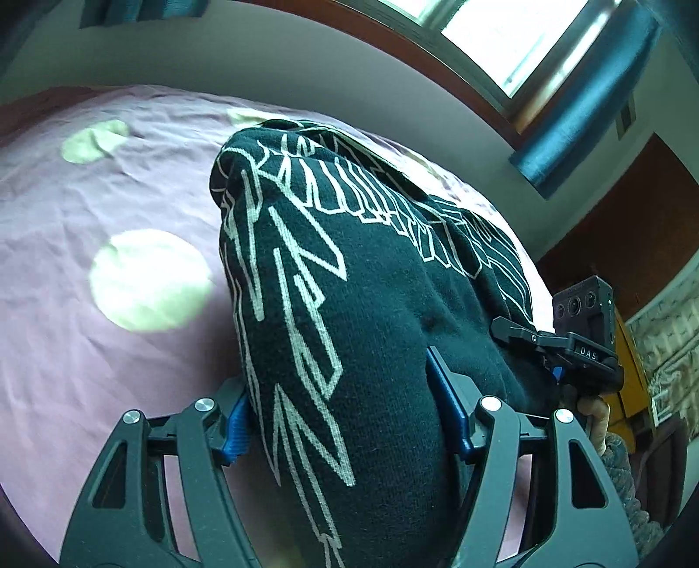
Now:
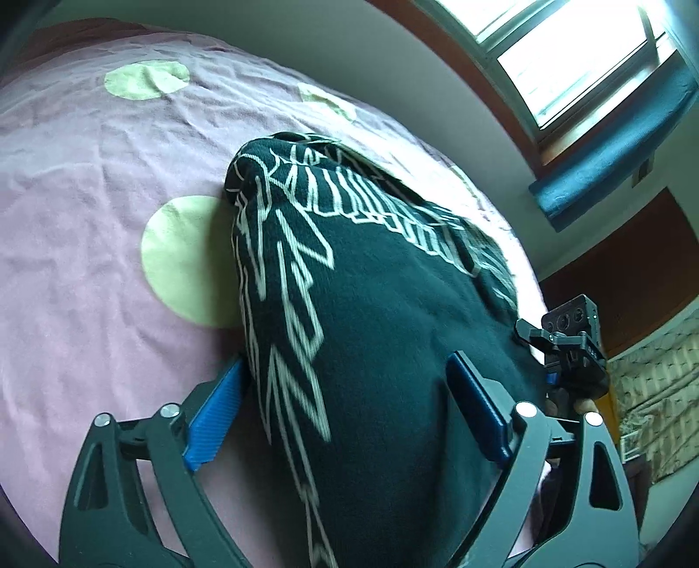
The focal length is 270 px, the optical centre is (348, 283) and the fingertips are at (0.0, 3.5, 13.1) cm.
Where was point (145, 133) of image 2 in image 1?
[93, 188]
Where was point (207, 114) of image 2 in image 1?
[140, 161]
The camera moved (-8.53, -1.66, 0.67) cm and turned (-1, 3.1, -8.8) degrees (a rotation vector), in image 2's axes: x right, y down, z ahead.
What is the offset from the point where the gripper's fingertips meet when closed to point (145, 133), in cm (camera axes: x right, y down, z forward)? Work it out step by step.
Same point in image 1: (93, 188)
Lens distortion: too large to triangulate
Depth ≈ 14.1 cm
Right of the camera ≈ -15.9 cm
Down from the camera ≈ -11.7 cm
Offset = (right, down, depth) - fingertips = (-15.9, -11.7, 14.1) - (0.0, 3.5, 13.1) = (-15.9, -15.2, 1.0) cm
If I closed now, would that point be between the fingertips? no
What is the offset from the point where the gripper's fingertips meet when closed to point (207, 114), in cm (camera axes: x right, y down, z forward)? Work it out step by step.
Same point in image 1: (140, 161)
Lens distortion: too large to triangulate
Depth ≈ 18.9 cm
Right of the camera ≈ -13.1 cm
Down from the camera ≈ -15.7 cm
Offset = (right, down, depth) - fingertips = (-13.1, -15.7, 18.9) - (0.0, 3.5, 13.1) = (-13.1, -19.2, 5.8) cm
If I closed now, would that point be between the fingertips? no
